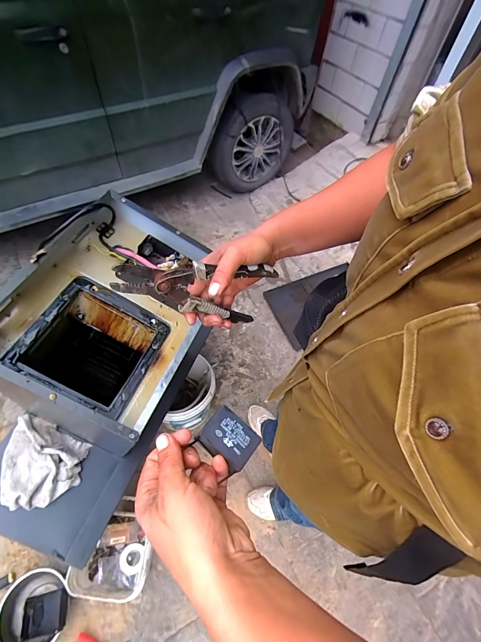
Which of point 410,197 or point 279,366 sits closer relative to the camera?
point 410,197

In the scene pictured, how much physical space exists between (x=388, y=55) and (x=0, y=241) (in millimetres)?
2534

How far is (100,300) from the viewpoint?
563 millimetres

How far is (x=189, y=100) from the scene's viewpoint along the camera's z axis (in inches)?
68.52

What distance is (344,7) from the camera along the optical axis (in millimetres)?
1509

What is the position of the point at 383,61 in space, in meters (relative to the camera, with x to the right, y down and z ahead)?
(0.798, -1.446, 1.799)

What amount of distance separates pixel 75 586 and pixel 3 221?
180.4 centimetres

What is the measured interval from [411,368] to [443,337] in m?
0.023

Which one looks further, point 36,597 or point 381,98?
point 381,98

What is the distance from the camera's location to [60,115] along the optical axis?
163.7 centimetres

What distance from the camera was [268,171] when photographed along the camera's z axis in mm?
2071

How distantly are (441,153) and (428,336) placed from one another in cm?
12.9

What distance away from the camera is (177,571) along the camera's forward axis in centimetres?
17.9

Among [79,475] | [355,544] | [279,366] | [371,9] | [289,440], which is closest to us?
[355,544]

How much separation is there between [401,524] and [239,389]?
1059 mm

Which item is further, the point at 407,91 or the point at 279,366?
the point at 407,91

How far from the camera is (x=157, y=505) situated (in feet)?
0.663

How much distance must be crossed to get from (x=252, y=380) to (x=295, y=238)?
3.405 ft

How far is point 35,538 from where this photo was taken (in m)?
0.699

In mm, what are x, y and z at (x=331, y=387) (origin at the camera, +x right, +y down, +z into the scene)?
(79, 59, 265)

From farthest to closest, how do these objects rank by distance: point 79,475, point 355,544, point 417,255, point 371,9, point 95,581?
1. point 371,9
2. point 95,581
3. point 79,475
4. point 355,544
5. point 417,255

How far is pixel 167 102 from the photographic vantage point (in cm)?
163.4

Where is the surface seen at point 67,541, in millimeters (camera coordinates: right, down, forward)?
(-438, 558, 726)
